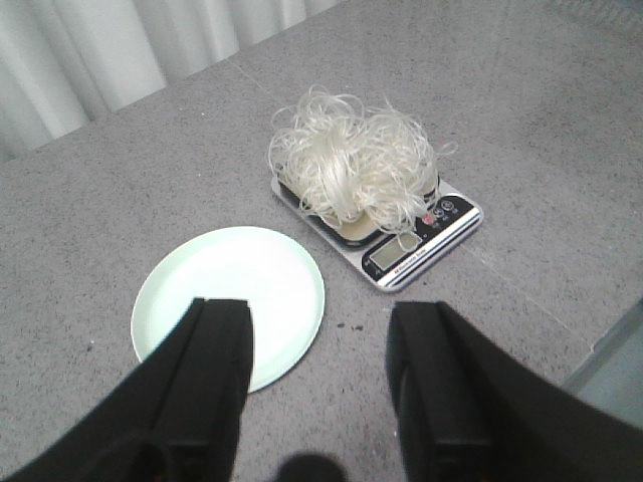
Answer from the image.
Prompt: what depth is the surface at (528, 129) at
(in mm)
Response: Its depth is about 622 millimeters.

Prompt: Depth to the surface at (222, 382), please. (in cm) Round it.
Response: Depth: 9 centimeters.

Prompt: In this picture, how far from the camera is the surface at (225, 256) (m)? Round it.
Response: 0.52 meters.

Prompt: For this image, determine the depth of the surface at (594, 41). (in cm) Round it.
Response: Approximately 73 centimeters.

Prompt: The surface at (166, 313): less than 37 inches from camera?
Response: Yes

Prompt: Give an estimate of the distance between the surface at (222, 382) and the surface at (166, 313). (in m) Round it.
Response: Best guess: 0.43 meters.

